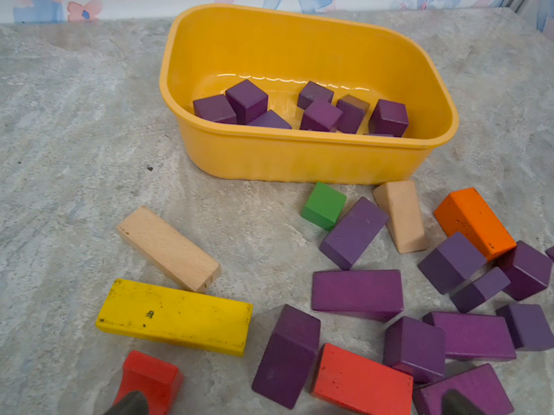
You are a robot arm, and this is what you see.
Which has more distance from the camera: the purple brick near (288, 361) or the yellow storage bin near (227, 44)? yellow storage bin
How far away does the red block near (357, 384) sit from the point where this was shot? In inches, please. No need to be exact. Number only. 7
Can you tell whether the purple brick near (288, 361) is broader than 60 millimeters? No
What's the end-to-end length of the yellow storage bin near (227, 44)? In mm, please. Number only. 241
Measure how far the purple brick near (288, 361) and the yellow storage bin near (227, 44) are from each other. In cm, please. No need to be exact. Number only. 29
